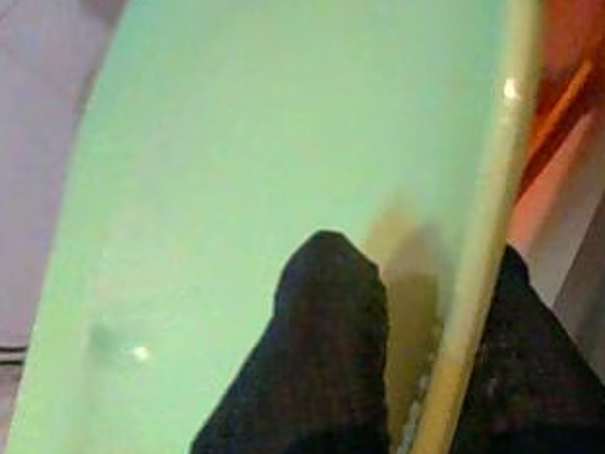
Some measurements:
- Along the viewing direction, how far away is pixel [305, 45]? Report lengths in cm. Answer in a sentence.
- I'd say 16.2 centimetres.
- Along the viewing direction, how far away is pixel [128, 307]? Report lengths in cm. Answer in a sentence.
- I'd say 21.7 centimetres.
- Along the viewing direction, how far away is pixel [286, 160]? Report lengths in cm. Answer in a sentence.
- I'd say 16.4 centimetres.
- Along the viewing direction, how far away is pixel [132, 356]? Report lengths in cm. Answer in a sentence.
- I'd say 21.2 centimetres.
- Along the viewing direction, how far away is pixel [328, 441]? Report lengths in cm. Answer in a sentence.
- I'd say 6.2 centimetres.
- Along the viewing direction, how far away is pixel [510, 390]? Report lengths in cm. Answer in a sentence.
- I'd say 6.8 centimetres.
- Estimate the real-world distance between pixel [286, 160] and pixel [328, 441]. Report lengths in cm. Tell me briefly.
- About 10.7 centimetres, straight-line.
